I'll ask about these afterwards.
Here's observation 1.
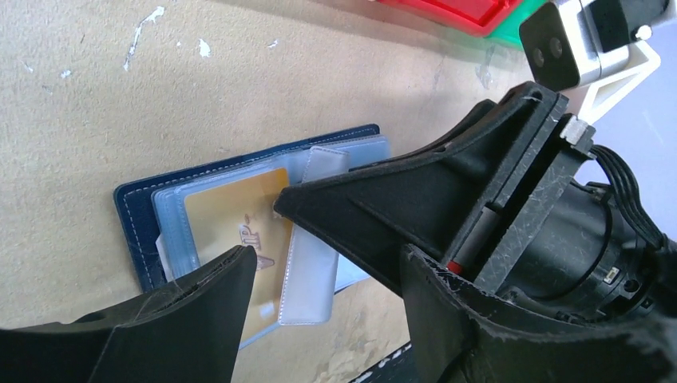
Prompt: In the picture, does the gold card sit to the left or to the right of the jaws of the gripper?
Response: Left

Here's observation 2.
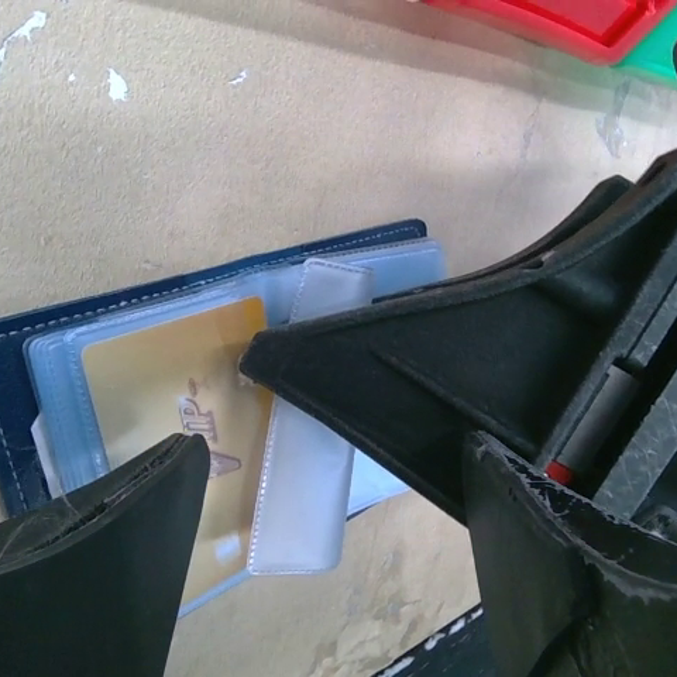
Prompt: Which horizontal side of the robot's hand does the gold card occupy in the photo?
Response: Left

